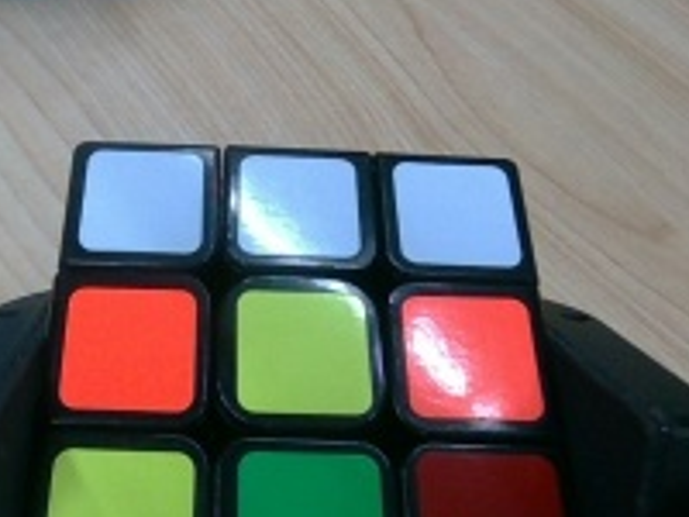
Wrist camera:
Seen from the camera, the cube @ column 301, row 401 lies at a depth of 7 cm.
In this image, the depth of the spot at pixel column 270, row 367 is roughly 7 cm.
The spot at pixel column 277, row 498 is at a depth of 7 cm.
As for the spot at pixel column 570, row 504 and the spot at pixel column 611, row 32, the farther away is the spot at pixel column 611, row 32.
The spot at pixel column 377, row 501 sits 7 cm from the camera.
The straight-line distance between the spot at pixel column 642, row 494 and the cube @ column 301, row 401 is 3 cm.
